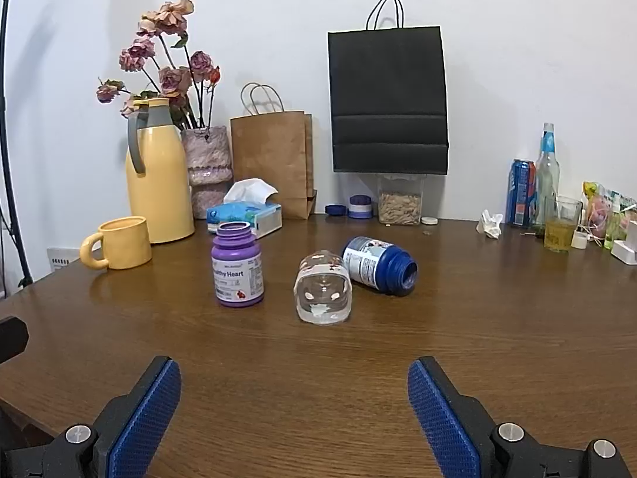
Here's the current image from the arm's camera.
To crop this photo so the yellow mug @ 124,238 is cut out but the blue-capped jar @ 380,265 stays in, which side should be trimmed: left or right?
left
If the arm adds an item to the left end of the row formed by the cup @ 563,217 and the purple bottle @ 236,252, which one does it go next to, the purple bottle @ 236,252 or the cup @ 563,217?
the purple bottle
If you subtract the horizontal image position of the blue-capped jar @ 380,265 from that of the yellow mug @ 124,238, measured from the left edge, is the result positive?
no
